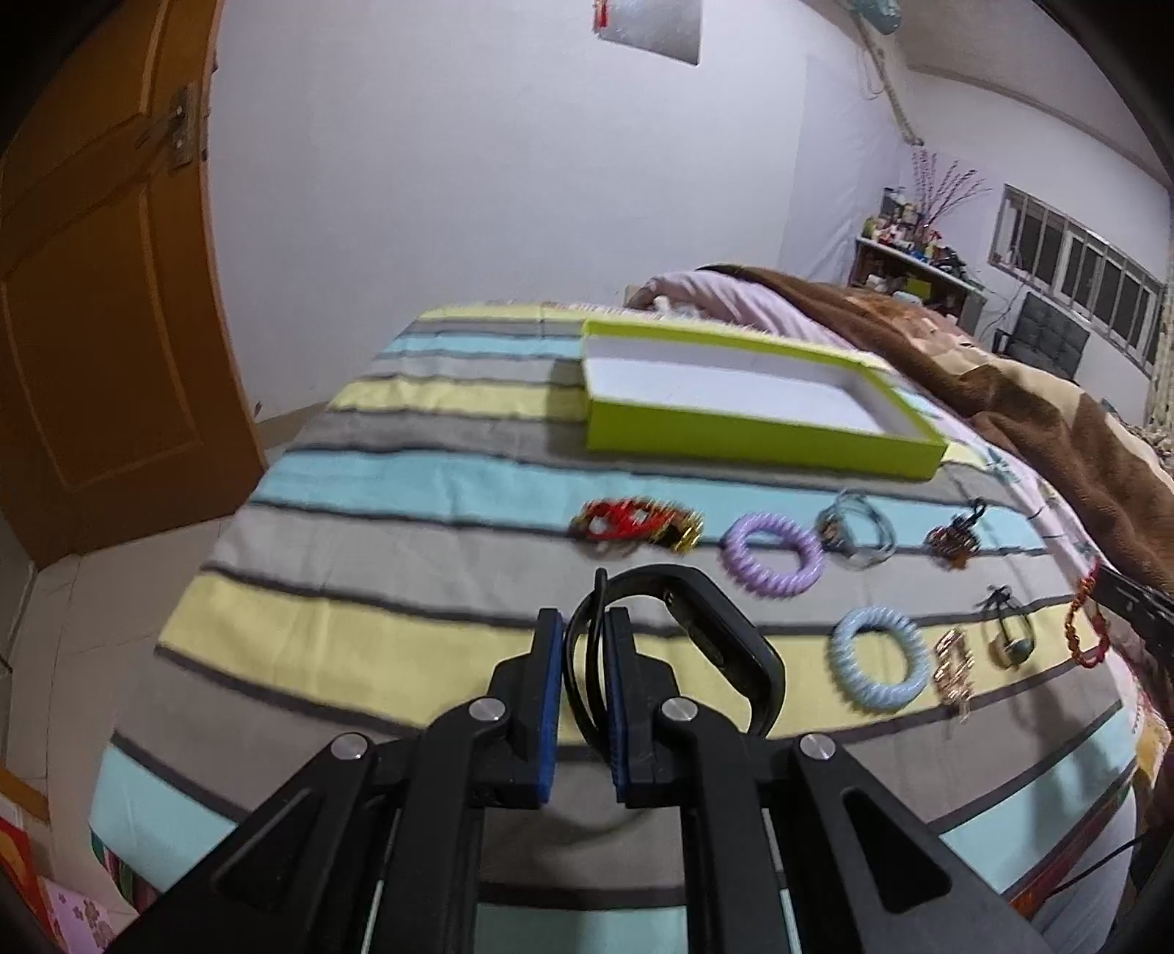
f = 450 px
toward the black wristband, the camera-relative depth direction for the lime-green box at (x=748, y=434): closer
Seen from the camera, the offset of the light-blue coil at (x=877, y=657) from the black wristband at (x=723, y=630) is 9 centimeters to the right, 3 centimeters down and 5 centimeters forward.
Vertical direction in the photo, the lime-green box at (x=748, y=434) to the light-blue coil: down.
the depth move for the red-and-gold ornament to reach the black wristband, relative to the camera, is closer
